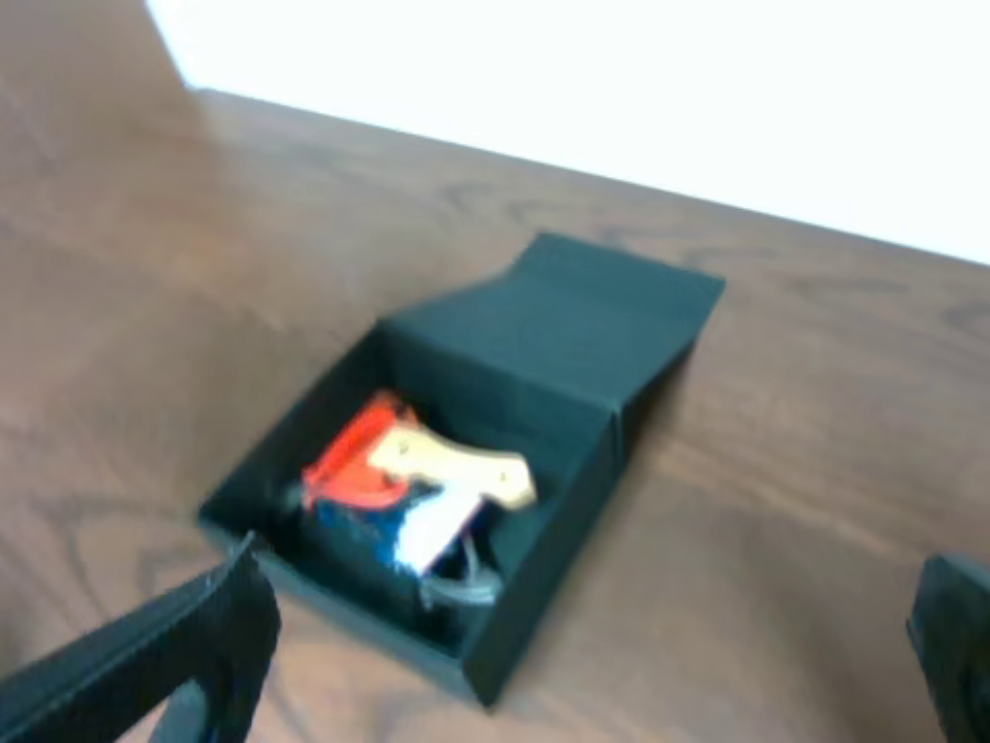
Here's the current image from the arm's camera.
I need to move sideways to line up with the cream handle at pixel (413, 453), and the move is 12 centimetres left.
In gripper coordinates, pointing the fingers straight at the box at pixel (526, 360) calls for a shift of 5 centimetres left and 12 centimetres down.
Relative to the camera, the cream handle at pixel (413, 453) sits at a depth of 44 centimetres.
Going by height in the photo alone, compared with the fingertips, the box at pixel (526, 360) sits higher.
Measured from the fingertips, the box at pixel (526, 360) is 38 centimetres away.
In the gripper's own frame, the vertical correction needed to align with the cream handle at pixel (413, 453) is 16 centimetres down.
